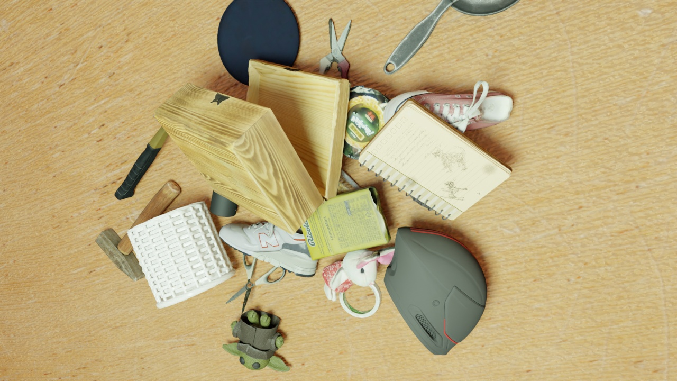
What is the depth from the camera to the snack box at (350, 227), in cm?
98.0
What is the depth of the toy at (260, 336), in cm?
115.9
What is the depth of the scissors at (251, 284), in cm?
114.4
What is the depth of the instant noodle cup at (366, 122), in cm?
94.7
